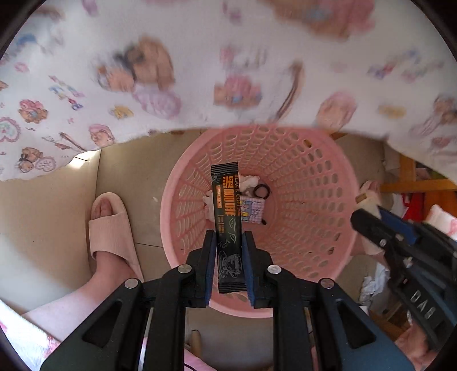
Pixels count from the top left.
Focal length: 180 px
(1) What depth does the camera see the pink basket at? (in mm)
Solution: about 269 millimetres
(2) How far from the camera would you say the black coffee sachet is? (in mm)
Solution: about 132 millimetres
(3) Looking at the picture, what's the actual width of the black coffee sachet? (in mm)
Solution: about 18 millimetres
